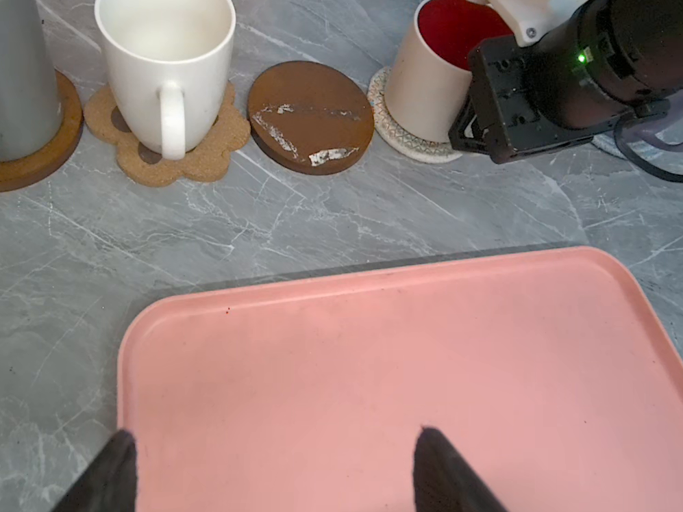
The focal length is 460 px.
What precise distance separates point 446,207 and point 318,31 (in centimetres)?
20.5

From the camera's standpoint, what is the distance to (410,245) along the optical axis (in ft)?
1.20

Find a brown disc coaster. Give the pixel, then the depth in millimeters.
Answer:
(20, 169), 283 millimeters

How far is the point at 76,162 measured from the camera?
30.8 centimetres

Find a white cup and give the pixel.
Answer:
[168,47]

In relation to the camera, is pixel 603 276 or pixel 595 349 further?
pixel 603 276

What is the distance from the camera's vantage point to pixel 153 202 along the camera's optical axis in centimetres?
31.4

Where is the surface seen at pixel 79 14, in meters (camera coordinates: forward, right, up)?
(0.362, -0.234, 0.201)

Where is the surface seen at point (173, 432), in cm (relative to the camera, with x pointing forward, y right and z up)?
(26.3, -9.6, -9.2)

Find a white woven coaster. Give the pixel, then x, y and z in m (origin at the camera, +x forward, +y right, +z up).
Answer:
[410, 144], at (0.397, 0.056, 0.091)

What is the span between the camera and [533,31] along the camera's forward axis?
278 mm

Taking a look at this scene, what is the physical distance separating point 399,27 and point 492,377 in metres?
0.33

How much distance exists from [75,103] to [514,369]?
36.2 cm

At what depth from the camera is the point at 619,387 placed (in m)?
0.36

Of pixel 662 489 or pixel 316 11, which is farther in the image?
pixel 316 11

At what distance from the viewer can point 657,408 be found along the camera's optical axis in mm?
366

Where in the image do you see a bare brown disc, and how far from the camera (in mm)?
(309,118), 373 mm

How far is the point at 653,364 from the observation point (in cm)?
38.0

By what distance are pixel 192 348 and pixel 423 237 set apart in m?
0.19

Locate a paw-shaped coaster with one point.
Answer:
(177,166)

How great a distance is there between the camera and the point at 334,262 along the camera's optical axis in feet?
1.11

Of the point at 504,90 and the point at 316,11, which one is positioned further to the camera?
the point at 316,11
